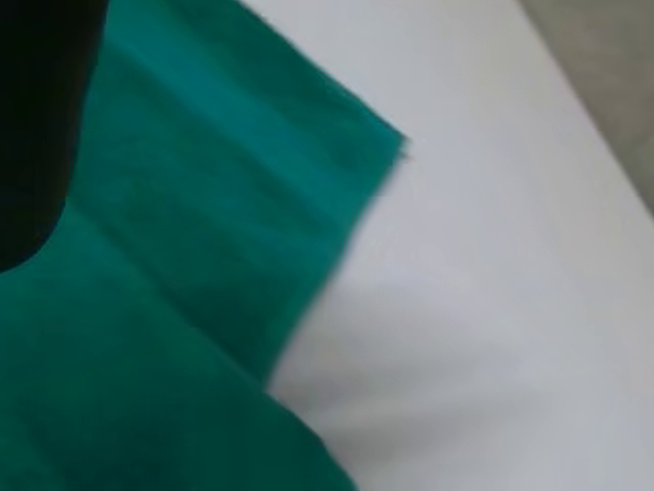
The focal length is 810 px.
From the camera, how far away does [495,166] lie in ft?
1.70

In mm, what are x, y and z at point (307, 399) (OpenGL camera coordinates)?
(-7, -61, -325)

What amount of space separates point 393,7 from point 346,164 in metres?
0.20

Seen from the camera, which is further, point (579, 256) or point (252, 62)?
point (579, 256)

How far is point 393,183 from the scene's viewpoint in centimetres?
44.0

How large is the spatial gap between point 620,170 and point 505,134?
15.6cm

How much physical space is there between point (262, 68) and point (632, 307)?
292 mm

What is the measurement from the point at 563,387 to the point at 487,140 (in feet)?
0.61

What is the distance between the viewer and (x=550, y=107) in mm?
638

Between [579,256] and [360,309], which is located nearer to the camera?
[360,309]

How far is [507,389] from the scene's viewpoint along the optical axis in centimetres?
39.5

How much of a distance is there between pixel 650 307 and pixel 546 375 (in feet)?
0.54

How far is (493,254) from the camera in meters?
0.46

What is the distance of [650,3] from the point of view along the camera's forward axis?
2.101 ft

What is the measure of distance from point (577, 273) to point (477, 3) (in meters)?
0.28

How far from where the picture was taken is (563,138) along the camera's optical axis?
620 millimetres

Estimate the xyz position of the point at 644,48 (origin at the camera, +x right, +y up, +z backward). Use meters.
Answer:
(0.267, 0.167, -0.645)

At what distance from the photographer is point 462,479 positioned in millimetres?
345

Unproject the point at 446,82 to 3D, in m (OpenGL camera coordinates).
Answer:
(0.083, 0.112, -0.549)

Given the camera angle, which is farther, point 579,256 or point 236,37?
point 579,256

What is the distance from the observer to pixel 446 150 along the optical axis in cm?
49.5
